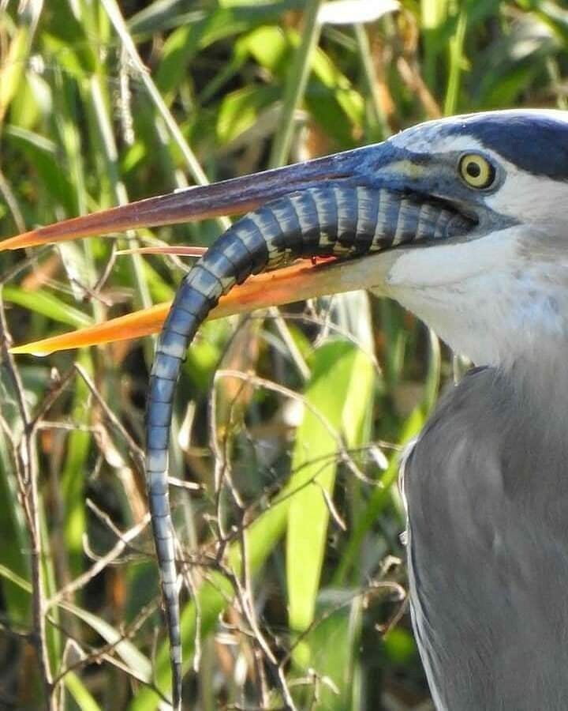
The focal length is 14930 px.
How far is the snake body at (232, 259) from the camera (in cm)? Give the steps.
Endpoints: (475, 218), (175, 706)
True size ≈ 19.6 cm
Size in pixels = √((475 − 175)² + (706 − 218)²) = 573 px
Distance from the camera = focal length × true size / size in pixels = 14930 × 19.6 / 573 = 510.7 cm
